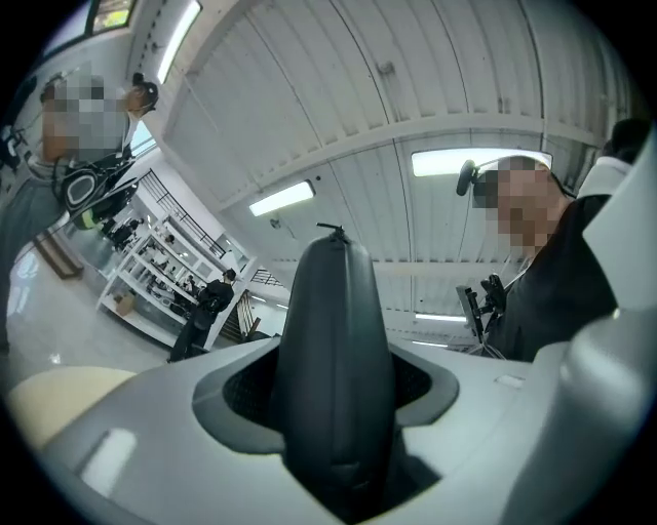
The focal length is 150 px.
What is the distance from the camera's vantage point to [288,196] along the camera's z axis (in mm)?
1718

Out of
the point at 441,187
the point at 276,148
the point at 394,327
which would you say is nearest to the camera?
the point at 441,187

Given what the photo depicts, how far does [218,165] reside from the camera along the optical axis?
206.6cm

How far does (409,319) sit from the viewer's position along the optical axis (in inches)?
164.46

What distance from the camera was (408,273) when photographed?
246.2 centimetres

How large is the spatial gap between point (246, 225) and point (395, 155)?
3.182 metres

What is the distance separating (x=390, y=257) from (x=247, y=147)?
274.6 centimetres

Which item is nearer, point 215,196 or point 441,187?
point 441,187

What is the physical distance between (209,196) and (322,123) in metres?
2.796

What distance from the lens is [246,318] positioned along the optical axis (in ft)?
20.720

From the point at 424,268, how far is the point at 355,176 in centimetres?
177.1

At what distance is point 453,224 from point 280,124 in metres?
2.356

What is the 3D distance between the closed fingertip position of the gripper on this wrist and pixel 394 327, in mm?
6130

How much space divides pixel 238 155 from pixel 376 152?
1930mm

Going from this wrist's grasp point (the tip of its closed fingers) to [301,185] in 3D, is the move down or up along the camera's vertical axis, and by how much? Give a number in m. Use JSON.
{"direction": "up", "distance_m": 0.877}

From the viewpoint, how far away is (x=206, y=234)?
7129 mm

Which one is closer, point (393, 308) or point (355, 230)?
point (355, 230)

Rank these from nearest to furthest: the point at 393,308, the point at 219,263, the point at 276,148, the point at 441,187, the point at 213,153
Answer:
the point at 441,187
the point at 276,148
the point at 213,153
the point at 219,263
the point at 393,308

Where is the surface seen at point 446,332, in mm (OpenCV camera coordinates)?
(3929, 2370, 4175)

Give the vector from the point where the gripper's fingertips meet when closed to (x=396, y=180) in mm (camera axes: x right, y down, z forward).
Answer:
(738, -939, 1387)

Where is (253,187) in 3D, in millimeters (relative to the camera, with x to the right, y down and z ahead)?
(-1117, -1117, 2045)

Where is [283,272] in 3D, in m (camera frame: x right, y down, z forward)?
(-1.319, 0.307, 4.505)

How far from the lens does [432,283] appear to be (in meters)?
2.591

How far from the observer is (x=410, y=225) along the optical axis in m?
1.868

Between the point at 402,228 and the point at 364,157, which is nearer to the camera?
the point at 364,157

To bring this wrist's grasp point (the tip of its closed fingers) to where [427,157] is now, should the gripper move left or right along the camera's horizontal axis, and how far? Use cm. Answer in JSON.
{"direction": "right", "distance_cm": 74.0}

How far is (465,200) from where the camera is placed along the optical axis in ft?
4.282
